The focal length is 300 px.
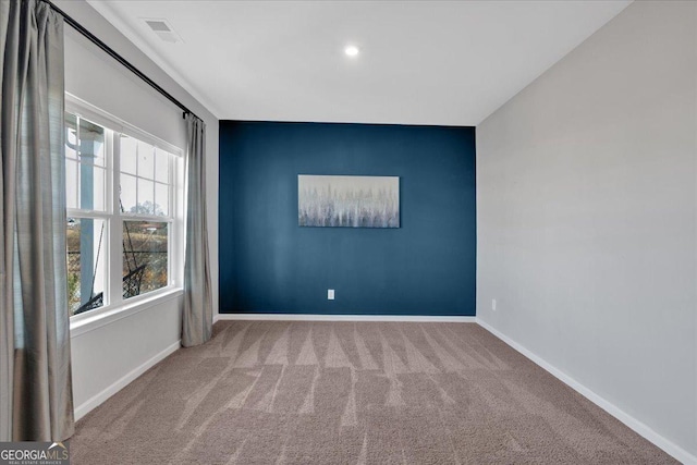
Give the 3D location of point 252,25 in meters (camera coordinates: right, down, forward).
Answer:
(-0.69, -1.48, 2.14)

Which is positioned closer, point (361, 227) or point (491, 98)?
point (491, 98)

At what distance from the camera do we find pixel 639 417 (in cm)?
188

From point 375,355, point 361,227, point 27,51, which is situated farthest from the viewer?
point 361,227

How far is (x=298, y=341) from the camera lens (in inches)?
133

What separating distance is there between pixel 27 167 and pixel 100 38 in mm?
1173

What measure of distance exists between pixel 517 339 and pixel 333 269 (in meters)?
2.33

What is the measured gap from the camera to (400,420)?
1.97 m

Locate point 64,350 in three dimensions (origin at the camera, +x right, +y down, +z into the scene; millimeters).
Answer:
(-1626, 674, 1713)

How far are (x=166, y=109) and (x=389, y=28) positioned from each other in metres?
2.20

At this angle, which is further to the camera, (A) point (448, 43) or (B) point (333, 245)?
(B) point (333, 245)

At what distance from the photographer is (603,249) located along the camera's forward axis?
84.3 inches

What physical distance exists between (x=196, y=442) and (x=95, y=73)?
98.7 inches

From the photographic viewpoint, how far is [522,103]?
3104 millimetres

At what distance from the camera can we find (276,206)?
416 centimetres

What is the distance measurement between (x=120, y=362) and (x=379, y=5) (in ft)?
10.5

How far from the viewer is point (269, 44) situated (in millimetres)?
2344

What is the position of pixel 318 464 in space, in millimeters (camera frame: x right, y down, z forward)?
(-161, 1243, 1603)

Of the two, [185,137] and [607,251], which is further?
[185,137]

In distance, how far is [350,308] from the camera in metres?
4.19

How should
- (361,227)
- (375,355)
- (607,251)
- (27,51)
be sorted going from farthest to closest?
(361,227) → (375,355) → (607,251) → (27,51)

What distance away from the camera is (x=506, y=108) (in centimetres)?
340

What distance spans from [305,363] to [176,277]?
166 centimetres
